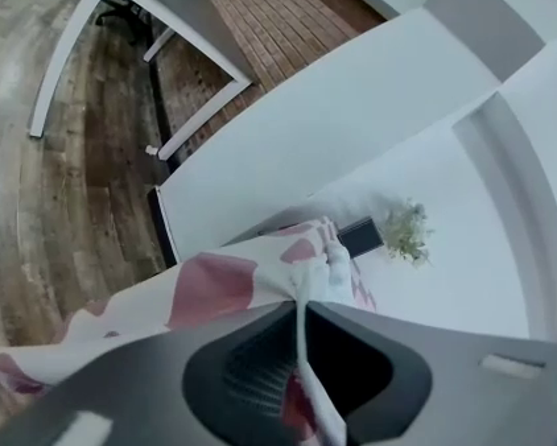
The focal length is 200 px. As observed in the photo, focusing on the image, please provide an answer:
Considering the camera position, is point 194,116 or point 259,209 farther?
point 194,116

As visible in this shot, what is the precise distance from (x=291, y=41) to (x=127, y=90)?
46.08 inches

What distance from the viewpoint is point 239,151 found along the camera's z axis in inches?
28.09

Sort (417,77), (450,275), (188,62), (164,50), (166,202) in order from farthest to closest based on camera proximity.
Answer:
1. (164,50)
2. (188,62)
3. (166,202)
4. (450,275)
5. (417,77)

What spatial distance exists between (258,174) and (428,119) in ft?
1.883

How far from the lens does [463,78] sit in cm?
36.5

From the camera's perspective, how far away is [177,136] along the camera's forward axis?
41.69 inches

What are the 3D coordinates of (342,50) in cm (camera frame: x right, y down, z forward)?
(21.1, -59.6, 52.4)

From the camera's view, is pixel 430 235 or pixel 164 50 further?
pixel 164 50

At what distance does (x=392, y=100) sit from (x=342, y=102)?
157 millimetres

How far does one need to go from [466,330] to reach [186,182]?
135.3 cm

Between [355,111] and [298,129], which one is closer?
[355,111]

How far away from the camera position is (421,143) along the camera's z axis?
0.597 m

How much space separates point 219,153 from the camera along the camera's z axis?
75.6 centimetres

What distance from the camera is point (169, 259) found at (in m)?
0.918

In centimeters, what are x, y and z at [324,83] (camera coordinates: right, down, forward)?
(14.5, -46.5, 56.2)

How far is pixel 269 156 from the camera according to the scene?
66.0 cm

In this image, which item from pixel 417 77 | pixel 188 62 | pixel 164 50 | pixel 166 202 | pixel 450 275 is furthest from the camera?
pixel 164 50

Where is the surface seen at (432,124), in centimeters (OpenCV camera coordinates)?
(43.8, -27.9, 43.3)

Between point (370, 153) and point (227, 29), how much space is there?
47.93 inches

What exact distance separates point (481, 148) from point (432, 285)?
56.5 centimetres

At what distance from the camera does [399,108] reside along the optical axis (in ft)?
1.540

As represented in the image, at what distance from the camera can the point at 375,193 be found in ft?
2.264
